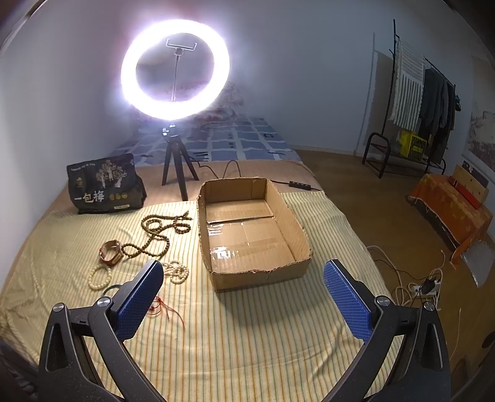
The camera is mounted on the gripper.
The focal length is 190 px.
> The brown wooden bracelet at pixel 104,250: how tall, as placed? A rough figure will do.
It's 1 inch tall.
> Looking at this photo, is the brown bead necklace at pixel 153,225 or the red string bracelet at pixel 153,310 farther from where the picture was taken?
The brown bead necklace lies farther out.
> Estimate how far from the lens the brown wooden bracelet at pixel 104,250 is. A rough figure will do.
That's 12 inches.
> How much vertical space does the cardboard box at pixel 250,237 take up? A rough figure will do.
Its top is 3 inches up.
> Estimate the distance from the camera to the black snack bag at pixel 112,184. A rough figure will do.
I'd estimate 16 inches.
